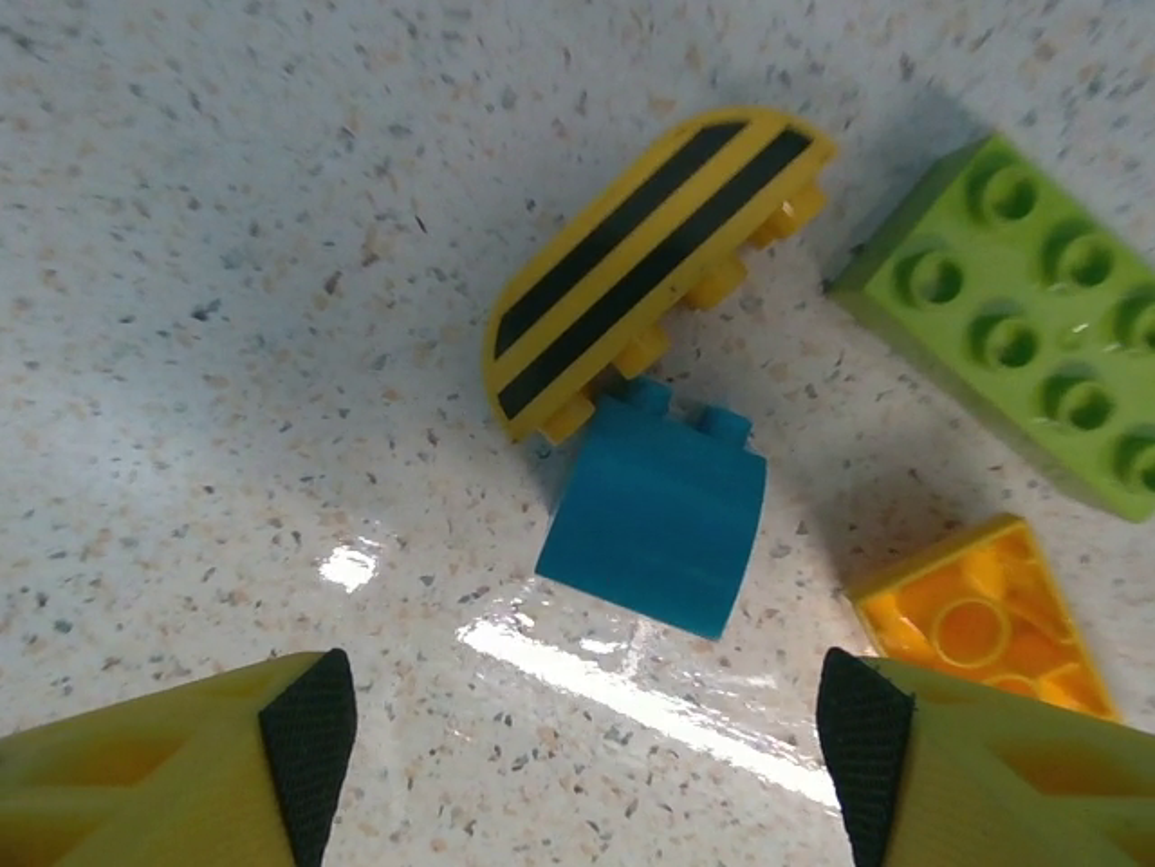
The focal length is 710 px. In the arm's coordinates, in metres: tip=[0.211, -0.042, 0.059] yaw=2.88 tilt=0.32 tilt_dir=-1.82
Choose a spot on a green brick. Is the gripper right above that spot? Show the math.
Green brick: at (993, 280)
Where the gripper would land: (589, 565)
Error right in the image ~ 0.065 m
Error up in the image ~ 0.056 m
Image right, in the arm's axes = (cos(yaw), sin(yaw)) = (cos(2.88), sin(2.88)) = (-0.966, 0.259)
Image up, in the arm's axes = (-sin(yaw), cos(yaw)) = (-0.259, -0.966)
Move = error right * image right + error up * image up = 0.065 * (-0.966, 0.259) + 0.056 * (-0.259, -0.966) = (-0.077, -0.037) m
Target = tip + move = (0.211, -0.042) + (-0.077, -0.037) = (0.134, -0.079) m
Length of the move = sqrt((-0.077)**2 + (-0.037)**2) = 0.085 m
Lined up (within 0.02 m)? 0.085 >= 0.02, so no
